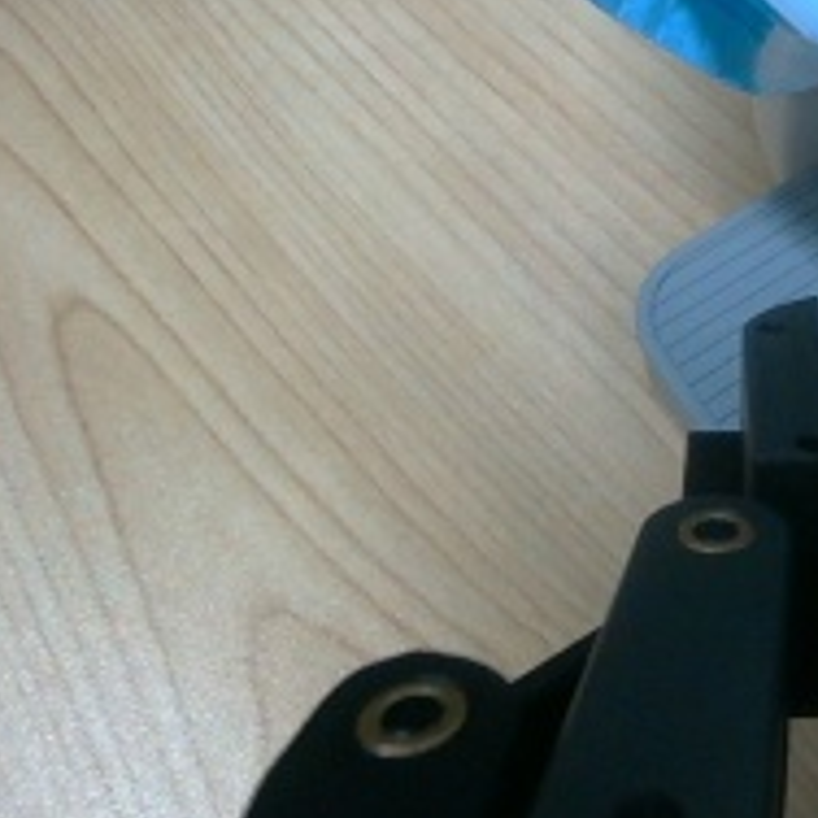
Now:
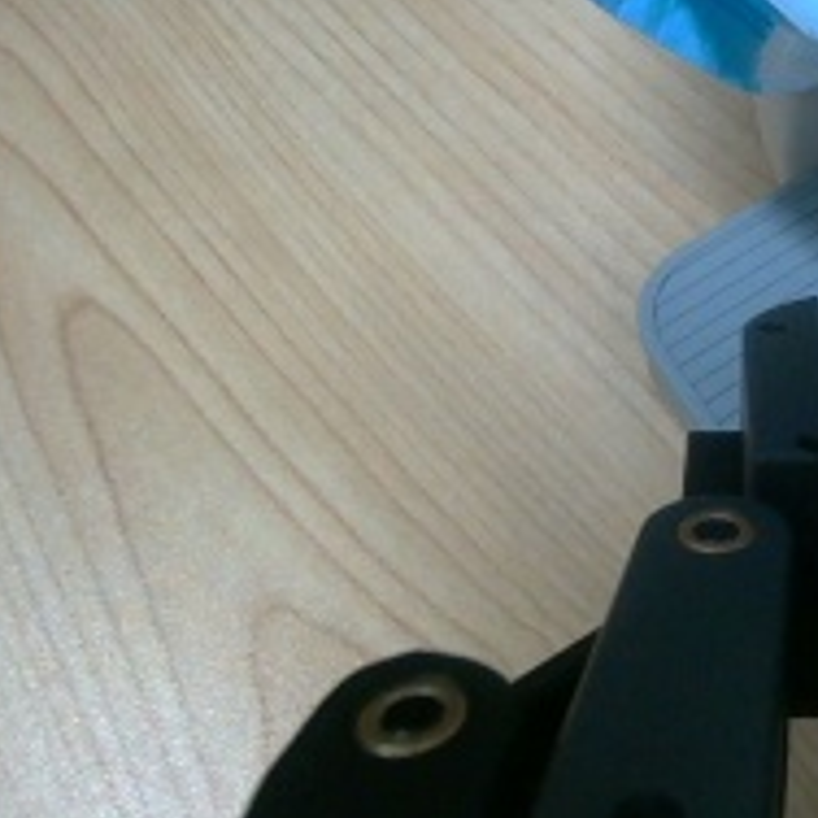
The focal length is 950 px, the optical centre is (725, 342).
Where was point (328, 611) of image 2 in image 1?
[326, 613]
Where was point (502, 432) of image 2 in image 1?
[500, 434]
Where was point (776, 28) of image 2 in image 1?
[775, 29]
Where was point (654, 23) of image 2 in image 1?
[653, 24]
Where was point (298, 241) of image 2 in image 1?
[293, 241]
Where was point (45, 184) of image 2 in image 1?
[37, 184]
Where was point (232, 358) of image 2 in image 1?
[228, 360]
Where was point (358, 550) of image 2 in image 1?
[356, 552]
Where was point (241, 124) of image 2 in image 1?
[235, 122]
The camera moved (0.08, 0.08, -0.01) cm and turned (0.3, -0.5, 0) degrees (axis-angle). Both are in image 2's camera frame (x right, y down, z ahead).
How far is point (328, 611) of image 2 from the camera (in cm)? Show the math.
Same point in image 1: (326, 613)
Lens distortion: small
With the camera's turn undone = (326, 613) rotated by (-0.3, 0.5, 0) degrees = (335, 617)
Parallax in x = 335 − 328 = 7 px, too small to triangulate
Depth ≈ 11.3 cm
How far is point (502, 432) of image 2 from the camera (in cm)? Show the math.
Same point in image 1: (500, 434)
Lens distortion: small
With the camera's turn undone = (500, 434) rotated by (-0.3, 0.5, 0) degrees = (509, 439)
Parallax in x = 509 − 502 = 7 px, too small to triangulate
Depth ≈ 12.8 cm
